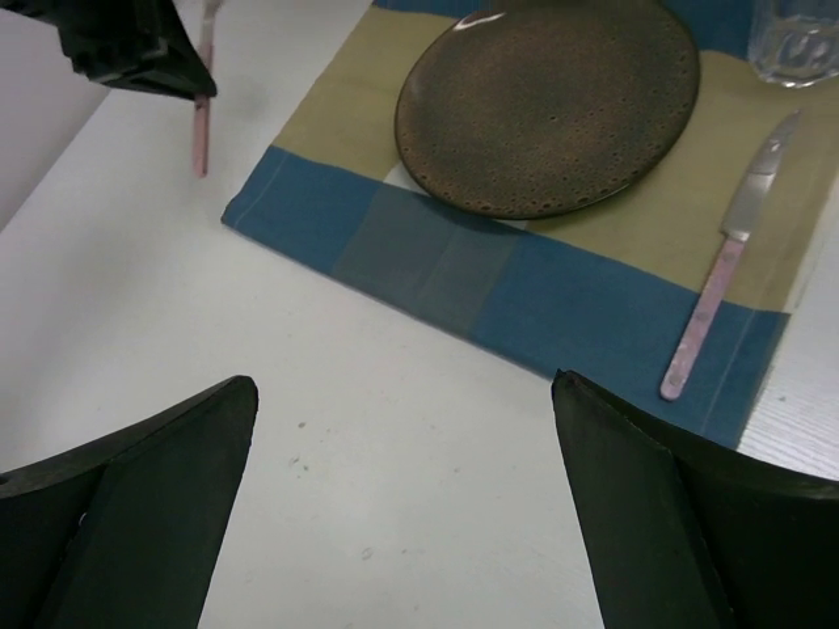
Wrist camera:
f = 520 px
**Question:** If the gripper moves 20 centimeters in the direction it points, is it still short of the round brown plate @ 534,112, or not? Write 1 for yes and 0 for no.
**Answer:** 1

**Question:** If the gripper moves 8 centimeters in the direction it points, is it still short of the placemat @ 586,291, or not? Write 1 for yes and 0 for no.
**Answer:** 1

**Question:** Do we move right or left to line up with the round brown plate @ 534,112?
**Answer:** right

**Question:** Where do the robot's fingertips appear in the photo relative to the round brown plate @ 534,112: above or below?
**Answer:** below

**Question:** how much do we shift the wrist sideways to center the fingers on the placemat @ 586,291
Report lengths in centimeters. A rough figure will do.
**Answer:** right: 12 centimeters

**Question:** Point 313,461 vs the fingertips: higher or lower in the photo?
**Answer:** lower

